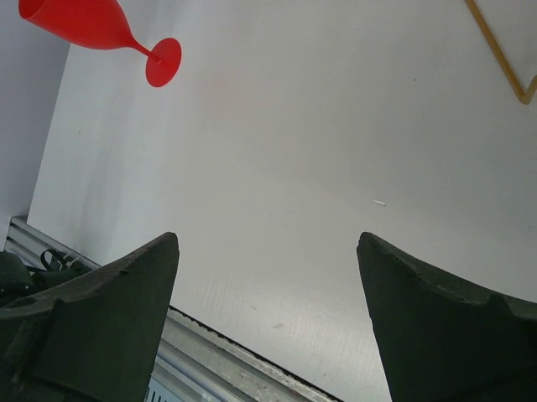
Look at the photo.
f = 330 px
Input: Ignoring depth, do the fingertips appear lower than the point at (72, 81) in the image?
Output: Yes.
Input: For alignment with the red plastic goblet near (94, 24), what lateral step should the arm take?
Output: 7.6 inches left, more or less.
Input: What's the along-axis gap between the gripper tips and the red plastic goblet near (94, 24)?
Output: About 11.9 inches, forward only.
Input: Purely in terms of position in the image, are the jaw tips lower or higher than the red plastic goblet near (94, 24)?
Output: In the image, the jaw tips appear lower than the red plastic goblet near (94, 24).
